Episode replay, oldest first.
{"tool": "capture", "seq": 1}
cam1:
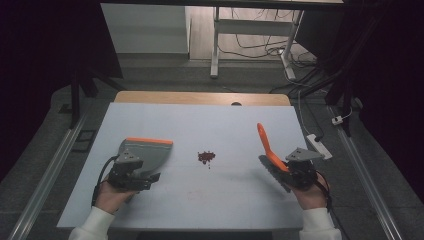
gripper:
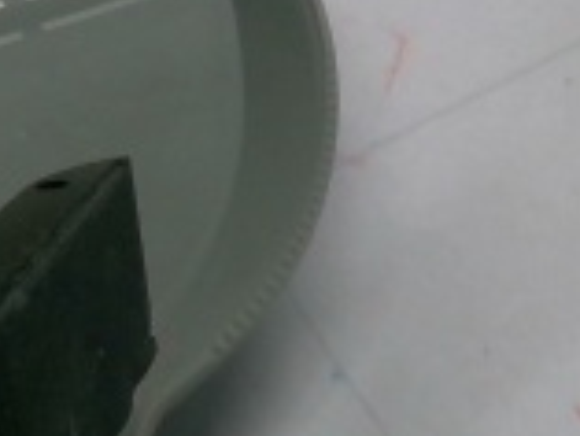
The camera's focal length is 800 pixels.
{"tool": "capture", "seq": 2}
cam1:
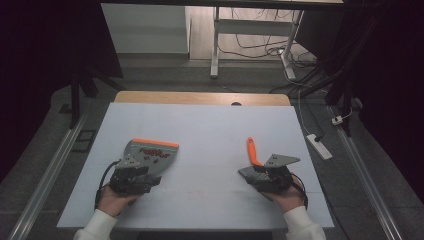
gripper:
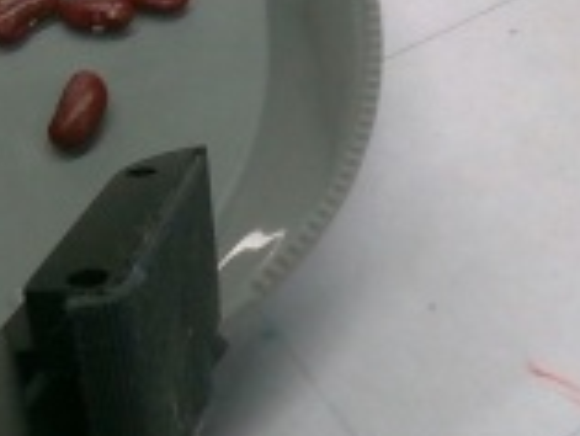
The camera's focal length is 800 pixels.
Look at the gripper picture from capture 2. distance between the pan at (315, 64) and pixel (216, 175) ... 0.04 m
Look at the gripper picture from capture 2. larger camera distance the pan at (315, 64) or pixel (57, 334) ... the pan at (315, 64)
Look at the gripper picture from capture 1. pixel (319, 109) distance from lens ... 0.18 m
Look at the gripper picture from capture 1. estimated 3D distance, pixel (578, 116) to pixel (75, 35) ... 0.12 m
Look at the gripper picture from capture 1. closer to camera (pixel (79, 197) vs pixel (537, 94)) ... pixel (79, 197)
